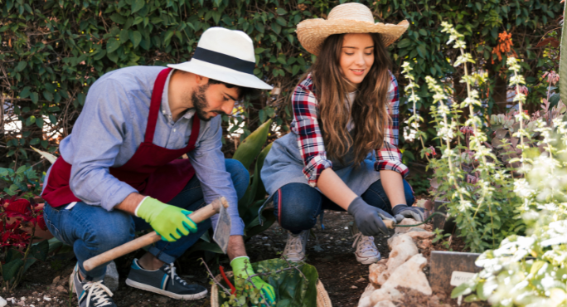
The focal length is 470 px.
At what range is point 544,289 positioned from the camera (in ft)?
3.95

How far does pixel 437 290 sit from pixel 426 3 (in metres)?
2.41

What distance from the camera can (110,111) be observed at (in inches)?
70.7

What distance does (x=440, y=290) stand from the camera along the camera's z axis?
1492 mm

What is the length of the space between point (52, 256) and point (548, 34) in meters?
3.79

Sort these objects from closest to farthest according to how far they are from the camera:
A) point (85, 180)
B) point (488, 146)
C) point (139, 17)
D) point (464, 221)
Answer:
point (464, 221) < point (85, 180) < point (488, 146) < point (139, 17)

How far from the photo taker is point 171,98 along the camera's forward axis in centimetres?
195

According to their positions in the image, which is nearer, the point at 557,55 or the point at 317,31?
the point at 317,31

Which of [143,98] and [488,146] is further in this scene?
[488,146]

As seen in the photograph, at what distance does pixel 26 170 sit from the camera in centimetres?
263

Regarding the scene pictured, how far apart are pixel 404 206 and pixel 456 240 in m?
0.40

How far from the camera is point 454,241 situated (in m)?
1.78

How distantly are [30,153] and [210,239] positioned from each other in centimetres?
197

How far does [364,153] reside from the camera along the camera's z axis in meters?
2.37

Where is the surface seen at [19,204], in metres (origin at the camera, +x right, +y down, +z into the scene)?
(-1.17, 0.23, 2.10)

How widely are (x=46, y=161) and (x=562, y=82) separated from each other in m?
3.31

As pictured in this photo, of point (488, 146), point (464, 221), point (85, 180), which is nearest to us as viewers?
point (464, 221)

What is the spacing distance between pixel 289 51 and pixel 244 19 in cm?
42

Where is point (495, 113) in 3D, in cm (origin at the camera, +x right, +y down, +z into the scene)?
(180, -34, 403)

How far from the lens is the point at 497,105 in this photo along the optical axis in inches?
156

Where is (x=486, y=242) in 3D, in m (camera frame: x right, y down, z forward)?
(0.66, 0.29, 1.53)

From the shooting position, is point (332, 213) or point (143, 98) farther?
point (332, 213)

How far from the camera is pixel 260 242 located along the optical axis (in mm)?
2753
